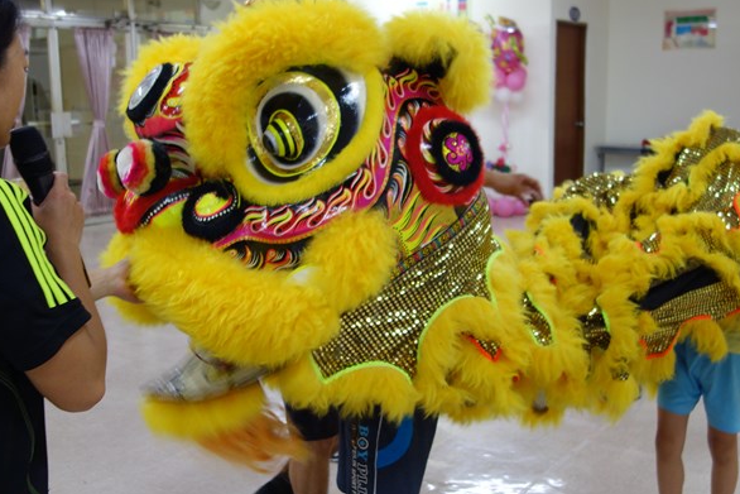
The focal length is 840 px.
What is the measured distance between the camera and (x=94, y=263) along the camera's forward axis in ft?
21.6

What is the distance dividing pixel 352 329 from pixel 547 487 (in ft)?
5.05

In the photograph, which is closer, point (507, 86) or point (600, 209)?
point (600, 209)

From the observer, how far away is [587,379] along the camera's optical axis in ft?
5.84

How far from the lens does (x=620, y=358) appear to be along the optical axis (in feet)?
5.82

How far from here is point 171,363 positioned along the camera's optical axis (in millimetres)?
4171

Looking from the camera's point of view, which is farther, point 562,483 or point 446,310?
point 562,483

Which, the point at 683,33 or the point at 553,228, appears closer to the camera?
the point at 553,228

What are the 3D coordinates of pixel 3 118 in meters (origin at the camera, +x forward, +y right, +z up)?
(1.14, -0.49, 0.17)

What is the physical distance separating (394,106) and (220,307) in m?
0.49

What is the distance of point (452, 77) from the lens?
1600 mm

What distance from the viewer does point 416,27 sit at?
1.59 m

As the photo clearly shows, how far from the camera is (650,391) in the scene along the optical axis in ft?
6.26

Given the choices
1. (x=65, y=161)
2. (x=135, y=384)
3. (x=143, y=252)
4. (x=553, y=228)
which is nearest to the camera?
(x=143, y=252)

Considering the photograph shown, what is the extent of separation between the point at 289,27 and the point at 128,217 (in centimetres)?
46

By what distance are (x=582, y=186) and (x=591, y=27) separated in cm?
904

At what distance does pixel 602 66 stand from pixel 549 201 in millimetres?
9442

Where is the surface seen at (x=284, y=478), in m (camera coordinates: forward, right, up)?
(2.57, -0.26, -0.70)

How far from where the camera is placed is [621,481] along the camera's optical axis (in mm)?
2755

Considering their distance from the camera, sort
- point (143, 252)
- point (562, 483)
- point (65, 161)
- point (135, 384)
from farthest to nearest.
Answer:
point (65, 161), point (135, 384), point (562, 483), point (143, 252)

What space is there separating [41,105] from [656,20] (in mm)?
7508

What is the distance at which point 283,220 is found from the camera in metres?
1.49

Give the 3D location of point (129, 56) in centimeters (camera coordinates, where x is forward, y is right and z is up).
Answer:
(944, -268, 213)
